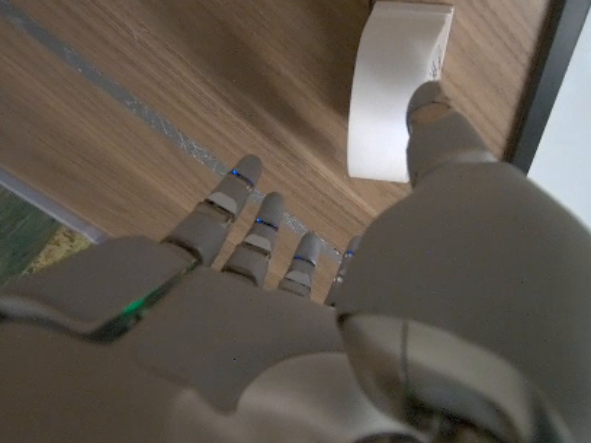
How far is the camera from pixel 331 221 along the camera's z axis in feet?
1.077

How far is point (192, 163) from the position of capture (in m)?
0.332

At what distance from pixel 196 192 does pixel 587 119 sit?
33.8 centimetres

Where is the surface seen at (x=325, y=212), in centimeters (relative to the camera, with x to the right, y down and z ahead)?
(3.1, -0.8, 32.3)

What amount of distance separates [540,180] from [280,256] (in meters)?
0.267

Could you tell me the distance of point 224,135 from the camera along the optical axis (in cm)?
29.6

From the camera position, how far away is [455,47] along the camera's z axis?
0.196m

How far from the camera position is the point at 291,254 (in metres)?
0.388

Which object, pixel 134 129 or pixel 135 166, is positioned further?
pixel 135 166

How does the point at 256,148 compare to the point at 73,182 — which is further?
the point at 73,182

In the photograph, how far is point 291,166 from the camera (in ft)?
0.973

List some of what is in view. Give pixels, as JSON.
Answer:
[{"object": "timer", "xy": [398, 89]}]

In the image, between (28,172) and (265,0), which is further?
(28,172)

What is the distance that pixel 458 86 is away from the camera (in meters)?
0.209

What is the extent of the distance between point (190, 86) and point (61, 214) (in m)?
0.325

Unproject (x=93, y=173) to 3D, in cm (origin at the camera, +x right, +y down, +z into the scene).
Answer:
(-23.7, -5.2, 39.4)

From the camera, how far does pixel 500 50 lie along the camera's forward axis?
7.46 inches

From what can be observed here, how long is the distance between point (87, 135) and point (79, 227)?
0.588ft
